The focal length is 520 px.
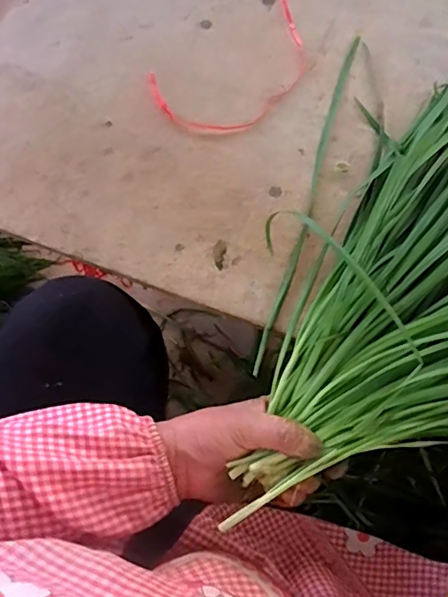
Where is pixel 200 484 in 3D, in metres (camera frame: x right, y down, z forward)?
(-0.016, 0.130, 0.358)

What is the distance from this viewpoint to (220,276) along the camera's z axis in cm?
44.3

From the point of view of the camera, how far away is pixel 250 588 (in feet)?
1.080

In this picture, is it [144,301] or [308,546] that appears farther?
[144,301]

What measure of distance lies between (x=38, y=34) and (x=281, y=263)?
337 mm

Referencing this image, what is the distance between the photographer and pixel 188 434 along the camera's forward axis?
359mm

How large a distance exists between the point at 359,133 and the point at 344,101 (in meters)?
0.036

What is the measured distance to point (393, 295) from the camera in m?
0.370

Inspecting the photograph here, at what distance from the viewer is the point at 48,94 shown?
1.657 ft

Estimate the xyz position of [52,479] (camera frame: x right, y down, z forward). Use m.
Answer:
(-0.105, 0.111, 0.319)

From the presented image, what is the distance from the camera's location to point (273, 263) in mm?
442

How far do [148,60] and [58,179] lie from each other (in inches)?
5.65

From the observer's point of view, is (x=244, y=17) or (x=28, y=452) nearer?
(x=28, y=452)

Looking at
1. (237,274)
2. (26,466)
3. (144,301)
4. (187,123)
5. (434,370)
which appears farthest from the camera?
(144,301)

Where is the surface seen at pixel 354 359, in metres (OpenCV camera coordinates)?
(0.091, 0.043, 0.358)

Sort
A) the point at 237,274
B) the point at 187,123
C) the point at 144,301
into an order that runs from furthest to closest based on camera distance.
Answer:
the point at 144,301 > the point at 187,123 > the point at 237,274

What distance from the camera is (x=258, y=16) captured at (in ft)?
1.736

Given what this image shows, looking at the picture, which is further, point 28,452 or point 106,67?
point 106,67

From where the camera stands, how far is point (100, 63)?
0.510 metres

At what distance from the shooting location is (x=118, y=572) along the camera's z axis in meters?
0.268

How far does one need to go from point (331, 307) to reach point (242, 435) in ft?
0.373

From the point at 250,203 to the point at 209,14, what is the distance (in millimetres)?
209

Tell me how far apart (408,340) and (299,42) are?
1.075 feet
